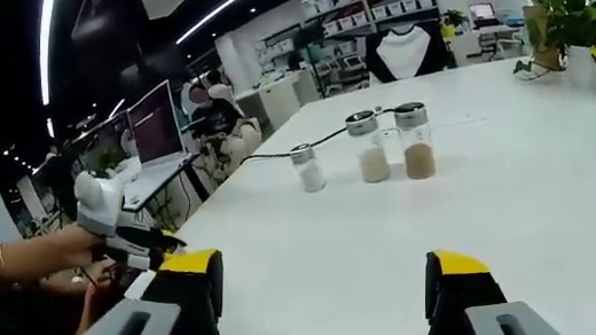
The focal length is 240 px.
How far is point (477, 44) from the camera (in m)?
3.458
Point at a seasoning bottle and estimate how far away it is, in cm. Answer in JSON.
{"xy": [361, 124], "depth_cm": 40.3}
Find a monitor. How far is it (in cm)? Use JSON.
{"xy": [151, 117], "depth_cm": 66.3}
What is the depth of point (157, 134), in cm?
66.9
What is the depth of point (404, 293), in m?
0.220
